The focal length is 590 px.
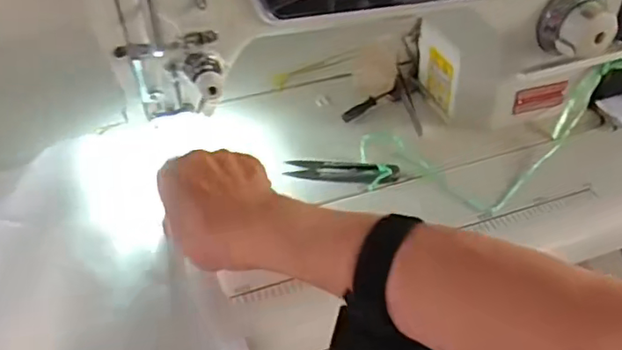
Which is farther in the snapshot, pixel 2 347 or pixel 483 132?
pixel 483 132

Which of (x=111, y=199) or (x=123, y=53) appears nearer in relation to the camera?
(x=123, y=53)

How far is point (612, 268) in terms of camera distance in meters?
0.45

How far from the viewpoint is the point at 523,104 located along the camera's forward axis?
52.5 cm

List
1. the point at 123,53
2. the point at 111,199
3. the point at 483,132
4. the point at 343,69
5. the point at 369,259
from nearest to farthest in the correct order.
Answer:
the point at 369,259 < the point at 123,53 < the point at 111,199 < the point at 483,132 < the point at 343,69

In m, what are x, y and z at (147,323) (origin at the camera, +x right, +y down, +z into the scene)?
(-0.100, 0.091, 0.367)

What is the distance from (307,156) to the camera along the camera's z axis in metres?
0.52

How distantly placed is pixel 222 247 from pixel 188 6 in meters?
0.16

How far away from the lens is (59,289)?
370mm

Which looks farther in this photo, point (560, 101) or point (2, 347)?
point (560, 101)

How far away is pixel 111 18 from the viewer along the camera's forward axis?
0.39 m

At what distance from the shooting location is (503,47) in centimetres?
48.8

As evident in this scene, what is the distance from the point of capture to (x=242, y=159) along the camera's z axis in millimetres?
408

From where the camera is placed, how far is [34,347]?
1.093 ft

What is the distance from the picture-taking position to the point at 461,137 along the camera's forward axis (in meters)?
0.52

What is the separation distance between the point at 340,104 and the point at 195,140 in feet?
0.47

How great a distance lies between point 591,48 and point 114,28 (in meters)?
0.36

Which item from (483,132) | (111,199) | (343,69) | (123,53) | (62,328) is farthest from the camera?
(343,69)

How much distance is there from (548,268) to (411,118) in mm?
282

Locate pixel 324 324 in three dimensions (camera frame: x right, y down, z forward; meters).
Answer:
(0.008, 0.094, 0.372)

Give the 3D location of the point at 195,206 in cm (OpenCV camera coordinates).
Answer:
(-7.3, 2.0, 38.0)

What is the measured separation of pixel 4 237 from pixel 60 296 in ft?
0.25

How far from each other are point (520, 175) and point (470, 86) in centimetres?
9.0
